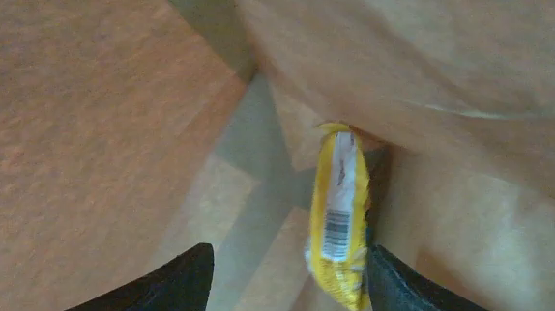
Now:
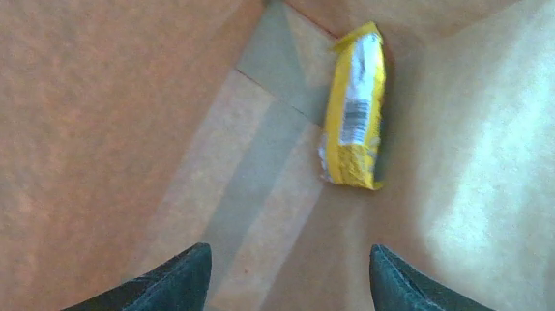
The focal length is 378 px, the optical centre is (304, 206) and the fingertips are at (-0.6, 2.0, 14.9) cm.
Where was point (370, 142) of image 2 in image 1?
[354, 256]
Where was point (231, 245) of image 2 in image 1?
out of view
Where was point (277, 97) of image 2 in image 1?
[260, 180]
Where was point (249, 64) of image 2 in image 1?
[229, 148]
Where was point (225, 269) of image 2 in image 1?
out of view
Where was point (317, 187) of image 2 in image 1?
[302, 277]
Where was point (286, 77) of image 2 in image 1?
[271, 159]
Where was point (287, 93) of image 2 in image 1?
[272, 176]
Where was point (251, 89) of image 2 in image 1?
[231, 173]
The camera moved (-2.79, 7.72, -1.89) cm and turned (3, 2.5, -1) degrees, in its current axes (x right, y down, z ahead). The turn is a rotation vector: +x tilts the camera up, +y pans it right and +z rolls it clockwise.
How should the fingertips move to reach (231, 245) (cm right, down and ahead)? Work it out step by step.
In image 1: out of view, so can't triangulate
Depth ≈ 28.9 cm
Right of the camera = (x - centre x) · depth / focal length = (231 - 304) · 28.9 / 378 = -5.6 cm
Down from the camera = (y - centre y) · depth / focal length = (245 - 206) · 28.9 / 378 = 3.0 cm
Offset = (right, down, depth) - fingertips = (-5.6, 3.0, 28.9) - (-0.6, 2.0, 14.9) = (-5.0, 1.0, 14.0) cm
Between the fingers? no
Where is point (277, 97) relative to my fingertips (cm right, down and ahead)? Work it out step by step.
In image 1: (260, 180)
Lens distortion: small
Without the rotation = (260, 180) rotated by (-3, -2.5, 1) degrees = (244, 199)
Disparity in y = 199 - 97 = 102 px
Pixels from centre = 199 - 206 = -7 px
Depth = (focal length · move down - pixels from centre · move ahead) / disparity = (378 · 7.72 - (-7) · (-1.89)) / 102 = (2918.16 - 13.23) / 102 = 2904.93 / 102 = 28.5 cm
Right of the camera = (x - centre x) · depth / focal length = (277 - 304) · 28.5 / 378 = -2.0 cm
Down from the camera = (y - centre y) · depth / focal length = (97 - 206) · 28.5 / 378 = -8.2 cm
Offset = (right, down, depth) - fingertips = (-2.0, -8.2, 28.5) - (-0.6, 2.0, 14.9) = (-1.4, -10.2, 13.6) cm
Between the fingers? no
